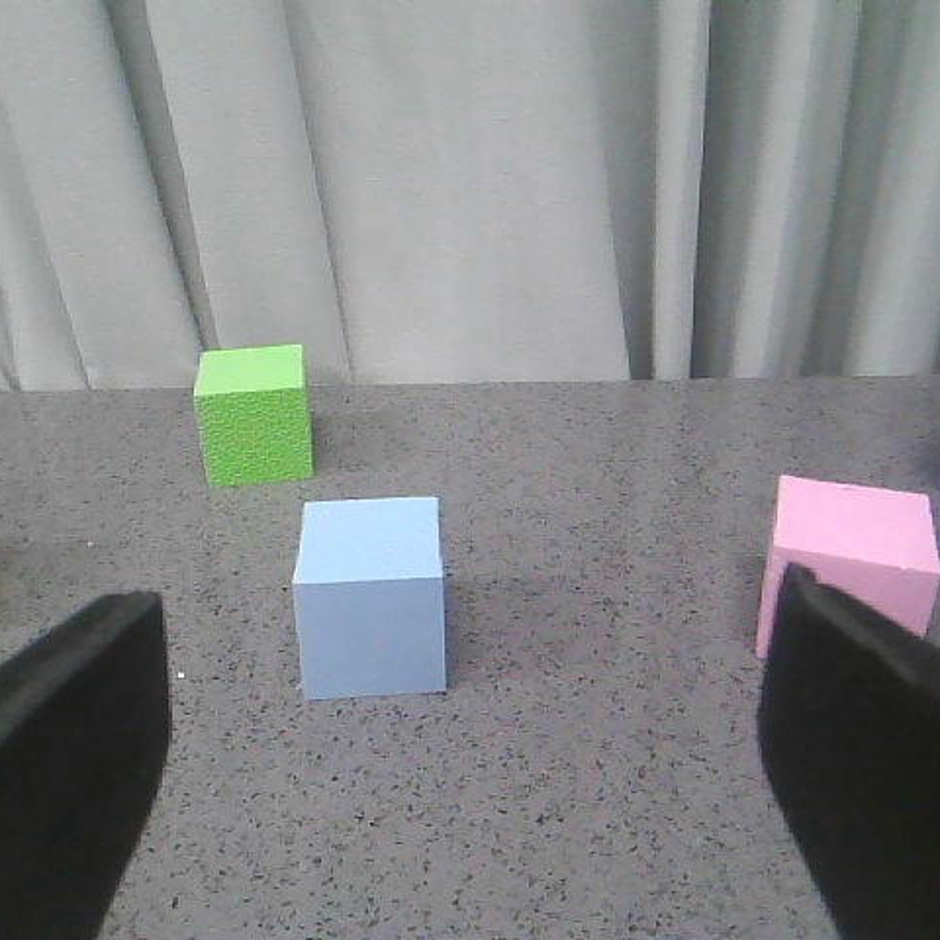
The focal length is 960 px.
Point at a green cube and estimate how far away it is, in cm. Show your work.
Location: (249, 390)
Endpoints: (246, 349), (259, 480)
Size in the image = √((259 - 246)² + (480 - 349)²) = 132 px
True size ≈ 8.0 cm
Depth = focal length · true size / size in the image = 960 · 8.0 / 132 = 58.2 cm
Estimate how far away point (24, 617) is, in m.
0.46
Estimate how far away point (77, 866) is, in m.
0.08
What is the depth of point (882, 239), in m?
0.65
